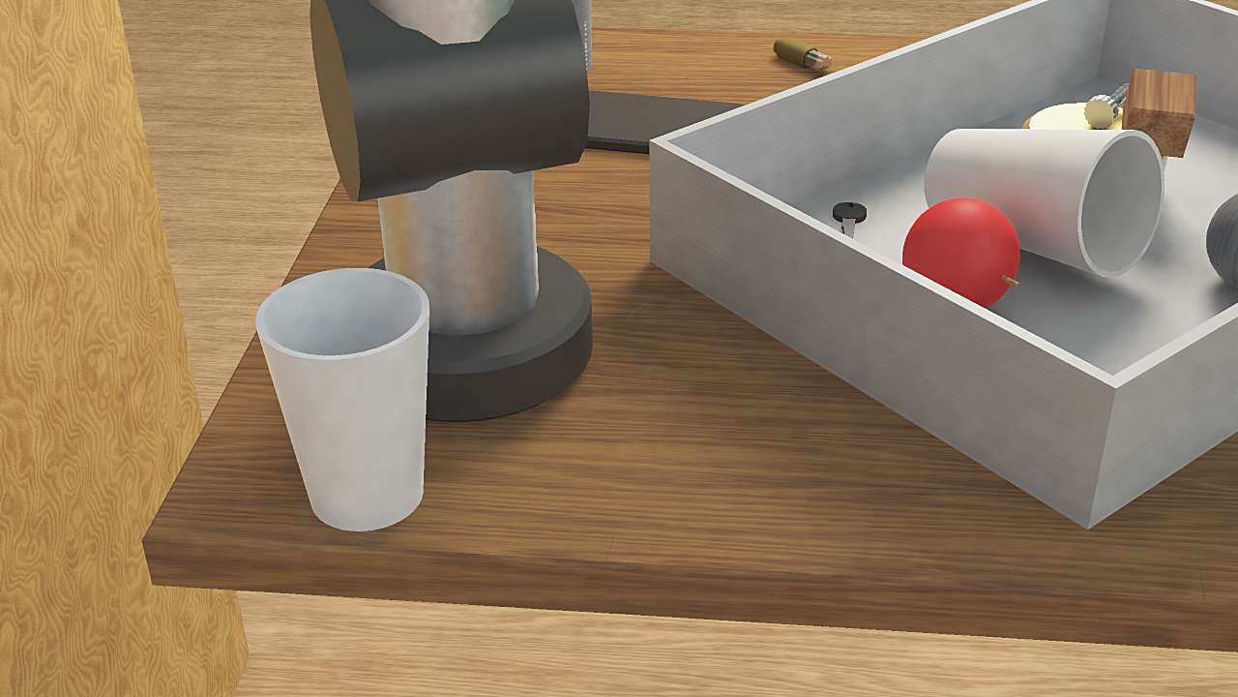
Prompt: Tell which is farther away: the plug at x=801, y=54 or point x=756, y=322.
Response: plug at x=801, y=54

Prompt: Would you say point x=1001, y=406 lies more than 410 millimeters from where the camera is? Write 1 for yes and 0 for no.
Response: 1

Prompt: Please estimate how far the cup at x=354, y=395 lies from the plug at x=801, y=54. [mm]
Response: 560

Prompt: Depth estimate for the cup at x=354, y=395, please. [mm]
Response: 627

